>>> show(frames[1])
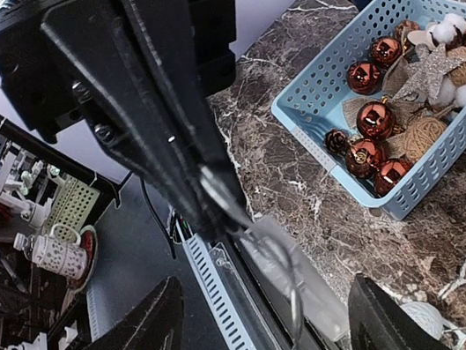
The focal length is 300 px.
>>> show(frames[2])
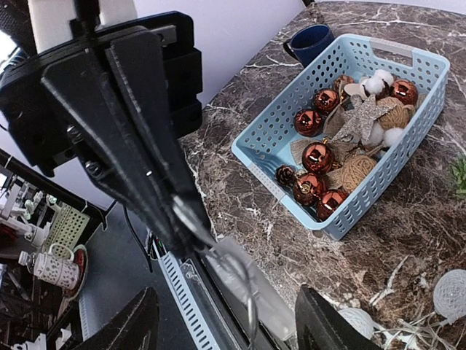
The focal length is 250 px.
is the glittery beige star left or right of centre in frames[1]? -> right
